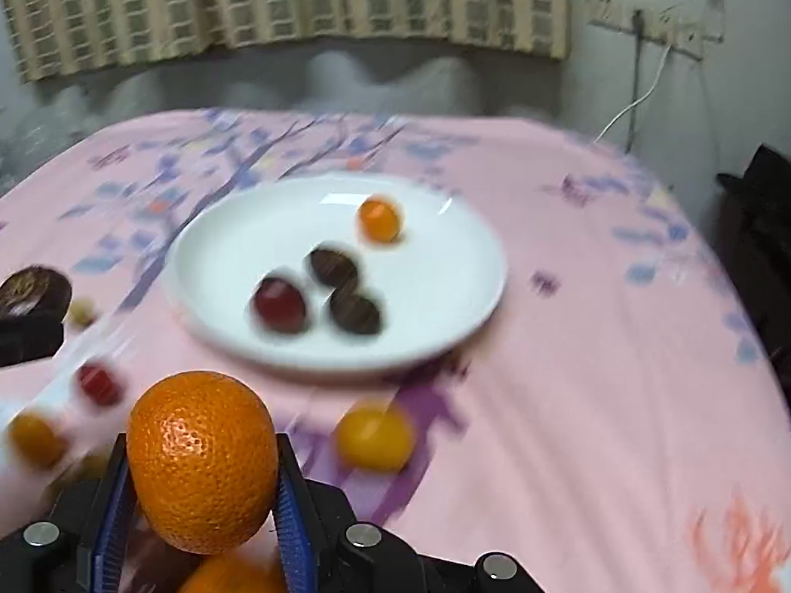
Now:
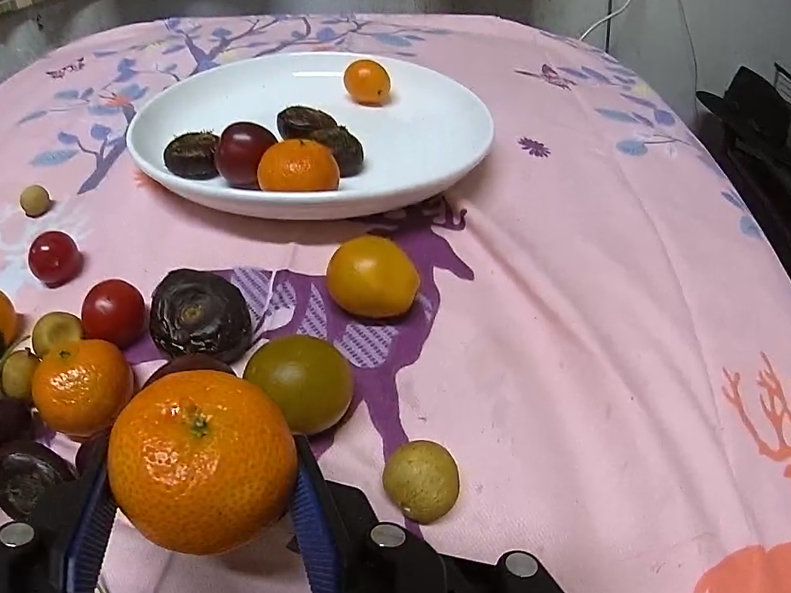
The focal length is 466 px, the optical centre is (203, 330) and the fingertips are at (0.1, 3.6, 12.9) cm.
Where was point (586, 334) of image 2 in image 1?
[559, 483]
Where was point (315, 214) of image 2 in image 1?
[331, 374]
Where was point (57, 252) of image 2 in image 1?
[99, 385]
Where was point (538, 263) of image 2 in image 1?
[526, 414]
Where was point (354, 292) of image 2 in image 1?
[357, 450]
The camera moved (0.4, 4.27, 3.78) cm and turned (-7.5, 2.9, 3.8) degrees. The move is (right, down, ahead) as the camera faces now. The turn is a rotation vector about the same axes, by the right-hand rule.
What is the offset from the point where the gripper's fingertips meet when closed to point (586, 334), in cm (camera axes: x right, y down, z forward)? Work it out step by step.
In image 1: (559, 483)
Lens distortion: large, but it has little effect on this depth
With the camera's turn undone = (559, 483) rotated by (7.5, -2.9, -3.8) degrees = (520, 392)
Parallax in x = 520 − 586 = -66 px
Pixels from centre = 520 − 203 = 317 px
Depth = (focal length × move right − pixels from centre × move ahead) ÷ parallax = (466 × 0.4 − 317 × 3.78) ÷ (-66) = (186.4 − 1198.26) ÷ (-66) = -1011.86 ÷ (-66) = 15.3 cm
Right of the camera ≈ 16.8 cm
Down from the camera ≈ 0.2 cm
From the fingertips = (right, down, depth) − fingertips = (16.8, 0.2, 15.3) − (0.1, 3.6, 12.9) = (16.7, -3.4, 2.4) cm
Between the fingers? no
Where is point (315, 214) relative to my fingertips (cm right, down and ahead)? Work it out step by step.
In image 1: (331, 374)
Lens distortion: small
With the camera's turn undone = (331, 374) rotated by (7.5, -2.9, -3.8) degrees = (306, 305)
Parallax in y = 305 − 214 = 91 px
Pixels from centre = 305 − 330 = -25 px
Depth = (focal length × move down − pixels from centre × move ahead) ÷ parallax = (466 × 4.27 − (-25) × 3.78) ÷ 91 = (1989.82 − (-94.5)) ÷ 91 = 2084.32 ÷ 91 = 22.9 cm
Right of the camera ≈ 5.7 cm
Down from the camera ≈ -6.0 cm
From the fingertips = (right, down, depth) − fingertips = (5.7, -6.0, 22.9) − (0.1, 3.6, 12.9) = (5.6, -9.6, 10.0) cm
Between the fingers? no
